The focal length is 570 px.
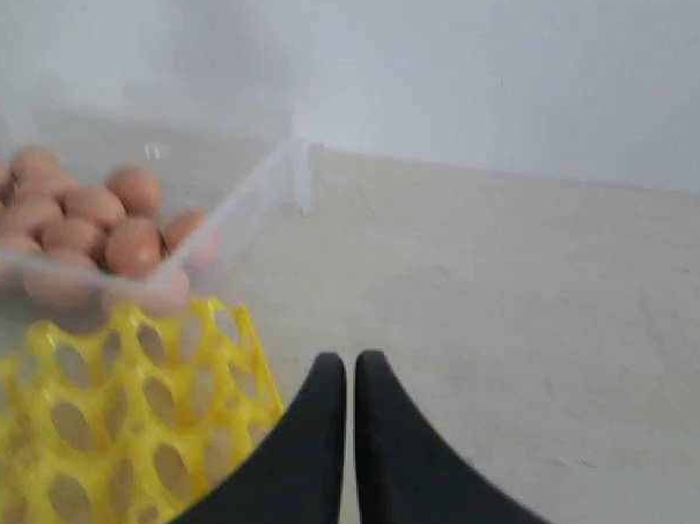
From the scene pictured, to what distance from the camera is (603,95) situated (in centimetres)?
57.8

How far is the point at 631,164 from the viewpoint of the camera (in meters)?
0.608

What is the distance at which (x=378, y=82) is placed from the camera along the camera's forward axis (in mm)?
635

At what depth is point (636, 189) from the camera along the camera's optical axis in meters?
0.631

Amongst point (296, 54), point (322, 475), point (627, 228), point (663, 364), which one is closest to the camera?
point (322, 475)

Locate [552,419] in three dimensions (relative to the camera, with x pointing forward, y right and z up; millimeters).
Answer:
(362, 126, -98)

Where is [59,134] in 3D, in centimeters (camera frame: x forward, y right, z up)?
(61.7, -31.3, 13.7)

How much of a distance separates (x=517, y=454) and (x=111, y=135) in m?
0.499

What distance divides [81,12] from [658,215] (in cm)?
69.9

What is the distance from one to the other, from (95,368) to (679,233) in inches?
20.62

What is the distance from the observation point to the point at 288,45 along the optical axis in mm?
640

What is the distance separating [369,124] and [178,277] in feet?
1.130

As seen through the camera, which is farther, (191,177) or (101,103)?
(101,103)

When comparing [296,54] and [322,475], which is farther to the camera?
[296,54]

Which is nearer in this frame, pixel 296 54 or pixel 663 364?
pixel 663 364

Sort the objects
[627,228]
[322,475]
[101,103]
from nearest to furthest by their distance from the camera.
[322,475], [627,228], [101,103]

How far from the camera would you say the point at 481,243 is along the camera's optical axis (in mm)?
534

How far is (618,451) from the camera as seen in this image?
1.119ft

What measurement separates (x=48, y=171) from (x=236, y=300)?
244mm

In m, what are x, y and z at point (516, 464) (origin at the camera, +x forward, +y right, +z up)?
(0.333, 0.095, -0.116)

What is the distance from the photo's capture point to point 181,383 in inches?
13.72

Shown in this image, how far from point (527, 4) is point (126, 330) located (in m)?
0.473

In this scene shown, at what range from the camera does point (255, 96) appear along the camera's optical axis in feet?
2.252
